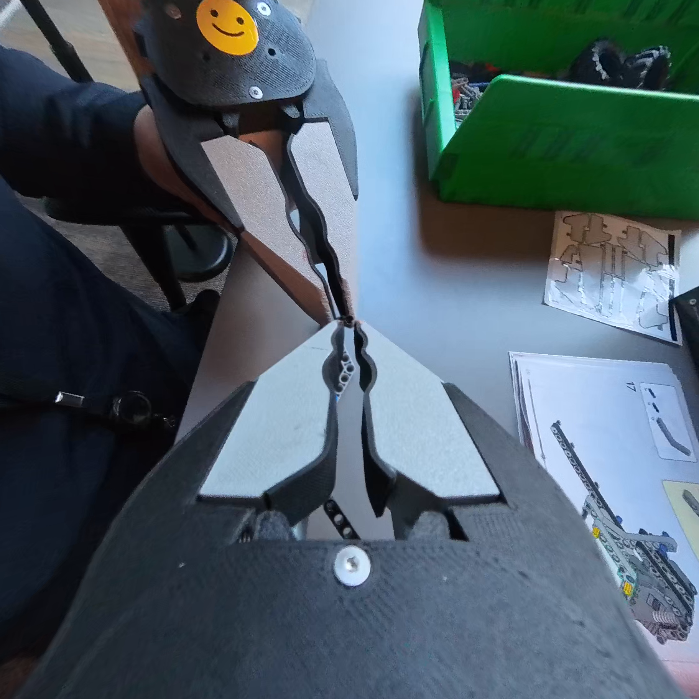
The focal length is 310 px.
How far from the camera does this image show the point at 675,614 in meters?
0.161

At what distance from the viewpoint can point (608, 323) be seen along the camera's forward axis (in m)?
0.245

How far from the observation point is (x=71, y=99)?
0.772 feet

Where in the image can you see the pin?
[347, 319]

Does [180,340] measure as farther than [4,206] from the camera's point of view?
Yes

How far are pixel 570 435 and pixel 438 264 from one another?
0.514 feet

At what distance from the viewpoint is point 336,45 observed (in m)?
0.344

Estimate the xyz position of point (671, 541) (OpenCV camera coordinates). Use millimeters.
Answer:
(191, 114, 181)

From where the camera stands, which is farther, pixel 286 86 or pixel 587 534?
pixel 286 86

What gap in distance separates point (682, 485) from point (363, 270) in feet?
0.861

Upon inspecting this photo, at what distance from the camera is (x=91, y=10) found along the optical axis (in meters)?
1.478

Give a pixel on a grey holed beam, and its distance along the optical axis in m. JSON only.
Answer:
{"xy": [347, 370], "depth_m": 0.217}

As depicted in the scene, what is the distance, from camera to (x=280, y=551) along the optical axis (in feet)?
0.168

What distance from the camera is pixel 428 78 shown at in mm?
268

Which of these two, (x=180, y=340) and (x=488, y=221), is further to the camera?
(x=180, y=340)

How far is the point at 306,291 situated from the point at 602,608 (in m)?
0.137

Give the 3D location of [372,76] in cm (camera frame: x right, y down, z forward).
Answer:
(2.4, -28.8, 33.0)

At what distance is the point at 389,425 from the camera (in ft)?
0.265

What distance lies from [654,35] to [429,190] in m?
0.285
